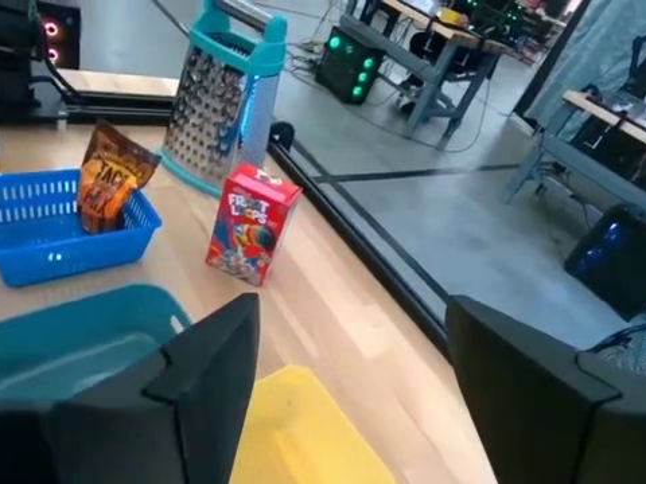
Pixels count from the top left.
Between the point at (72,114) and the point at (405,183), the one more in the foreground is the point at (72,114).
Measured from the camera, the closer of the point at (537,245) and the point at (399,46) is the point at (537,245).
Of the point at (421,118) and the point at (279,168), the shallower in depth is the point at (279,168).
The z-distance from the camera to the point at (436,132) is three hundred eighty-seven centimetres.
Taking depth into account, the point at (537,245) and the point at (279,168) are two hundred fifty-three centimetres apart.
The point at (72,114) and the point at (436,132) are three hundred sixty-one centimetres apart.
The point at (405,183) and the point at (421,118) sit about ninety centimetres from each other.
